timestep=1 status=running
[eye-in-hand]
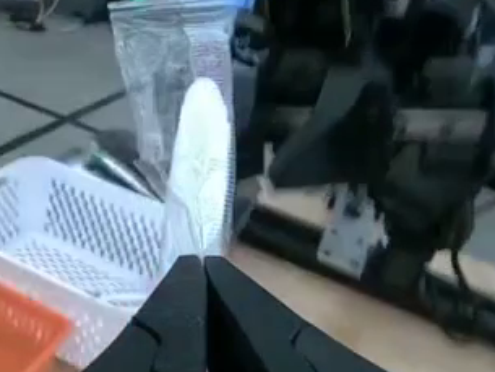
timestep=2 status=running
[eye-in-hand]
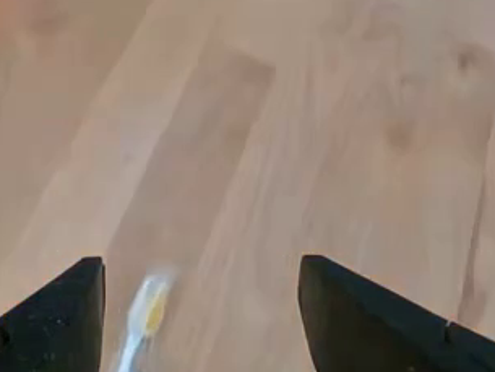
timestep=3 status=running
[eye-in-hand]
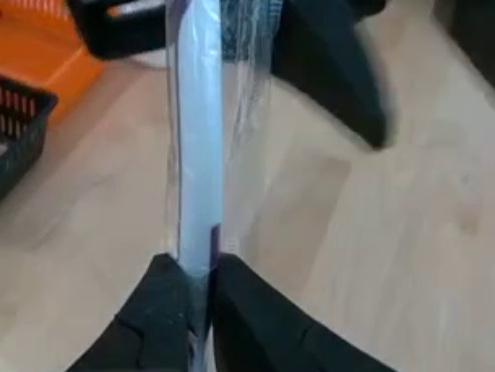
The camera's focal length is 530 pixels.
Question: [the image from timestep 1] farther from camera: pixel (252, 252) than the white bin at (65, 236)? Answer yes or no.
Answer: yes

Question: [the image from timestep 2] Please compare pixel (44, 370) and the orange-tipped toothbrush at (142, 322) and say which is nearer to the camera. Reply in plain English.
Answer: Pixel (44, 370) sits closer.

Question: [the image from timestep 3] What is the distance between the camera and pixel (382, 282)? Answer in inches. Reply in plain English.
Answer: It's 13.9 inches away.

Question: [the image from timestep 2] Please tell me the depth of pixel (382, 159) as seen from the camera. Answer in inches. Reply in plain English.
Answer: Approximately 13.2 inches.

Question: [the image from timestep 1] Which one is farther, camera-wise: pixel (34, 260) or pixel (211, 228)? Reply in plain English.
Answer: I think pixel (34, 260).

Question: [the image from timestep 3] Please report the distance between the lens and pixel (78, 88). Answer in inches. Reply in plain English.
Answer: 15.8 inches or so.

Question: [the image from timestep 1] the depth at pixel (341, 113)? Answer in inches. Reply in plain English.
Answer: Close to 9.9 inches.

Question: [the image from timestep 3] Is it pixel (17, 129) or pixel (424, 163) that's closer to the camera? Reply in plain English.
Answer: Pixel (17, 129) is closer to the camera.

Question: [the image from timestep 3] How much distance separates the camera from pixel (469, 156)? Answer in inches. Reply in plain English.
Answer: The camera is 17.5 inches from pixel (469, 156).

